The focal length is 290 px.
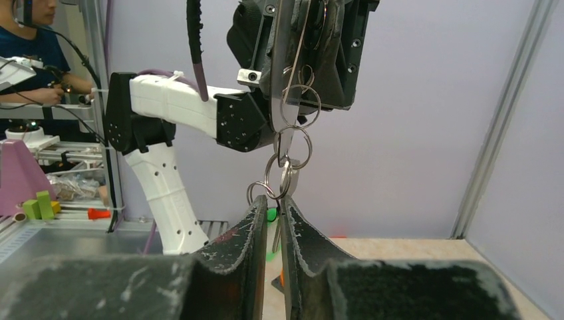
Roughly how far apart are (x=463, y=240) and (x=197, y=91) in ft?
2.91

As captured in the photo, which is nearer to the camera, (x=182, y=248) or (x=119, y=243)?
(x=182, y=248)

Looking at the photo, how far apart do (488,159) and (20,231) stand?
125.0cm

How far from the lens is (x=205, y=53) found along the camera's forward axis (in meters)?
0.67

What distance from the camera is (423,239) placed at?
916 mm

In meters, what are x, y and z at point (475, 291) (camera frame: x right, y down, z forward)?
(0.021, 0.014, 0.031)

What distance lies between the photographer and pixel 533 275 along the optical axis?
679 mm

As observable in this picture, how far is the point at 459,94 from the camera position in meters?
0.75

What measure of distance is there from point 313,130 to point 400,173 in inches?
11.36

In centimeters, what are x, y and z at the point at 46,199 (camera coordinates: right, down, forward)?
(-63.0, 10.0, 75.9)

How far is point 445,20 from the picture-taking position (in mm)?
677

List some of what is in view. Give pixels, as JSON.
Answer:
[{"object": "keyring", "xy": [319, 102]}]

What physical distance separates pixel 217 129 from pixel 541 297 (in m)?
0.82

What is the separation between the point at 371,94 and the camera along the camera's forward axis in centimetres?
73.0

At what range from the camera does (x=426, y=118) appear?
767 mm

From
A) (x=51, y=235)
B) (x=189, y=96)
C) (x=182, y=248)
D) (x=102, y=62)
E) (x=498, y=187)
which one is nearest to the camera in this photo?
(x=189, y=96)

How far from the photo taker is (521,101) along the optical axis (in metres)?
0.73

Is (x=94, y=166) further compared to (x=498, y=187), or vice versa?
(x=94, y=166)
